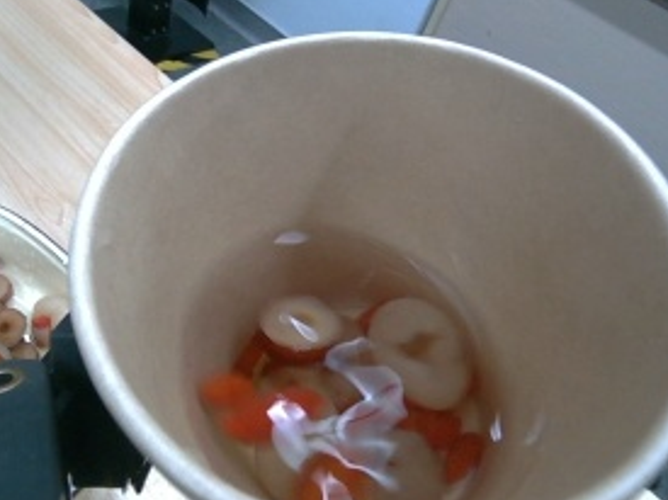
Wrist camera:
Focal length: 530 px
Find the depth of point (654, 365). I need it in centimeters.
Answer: 7 centimeters
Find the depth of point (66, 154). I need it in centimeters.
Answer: 41 centimeters
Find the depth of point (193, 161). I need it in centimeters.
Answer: 9 centimeters
